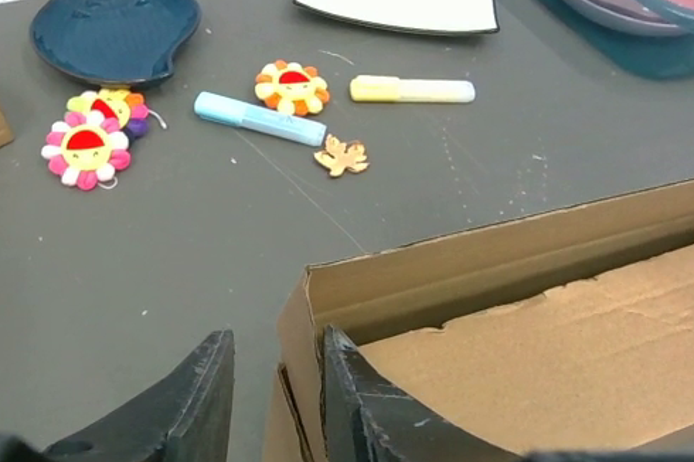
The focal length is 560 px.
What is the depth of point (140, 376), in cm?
36.7
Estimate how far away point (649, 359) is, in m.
0.189
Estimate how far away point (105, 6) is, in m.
0.556
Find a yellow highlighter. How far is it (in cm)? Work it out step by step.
Location: (367, 87)
Edges: (350, 87), (474, 93)
Apparent span = √((474 - 350)² + (93 - 87)²) = 124 px
Physical span ≈ 12.0 cm
Depth = focal length × physical span / apparent span = 560 × 12.0 / 124 = 54.2 cm
